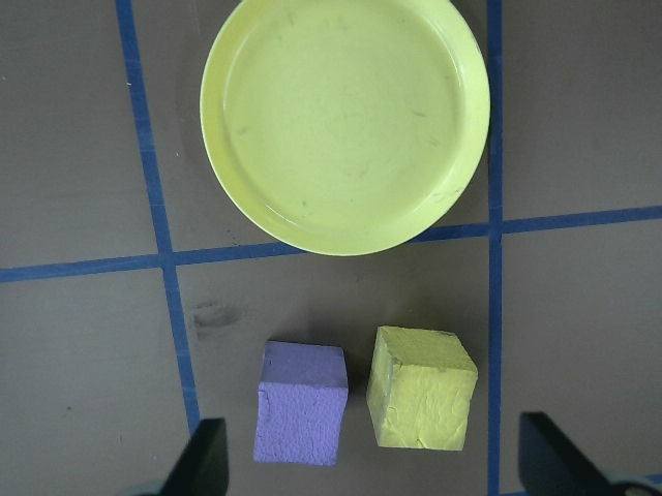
1. Based on the photo, is the purple block @ (302, 392) too wide to grip with fingers that open to 10 cm? True or false?
False
2. Toward the purple block @ (302, 392) in the image: is the yellow plate @ (345, 107) moved up or down?
Down
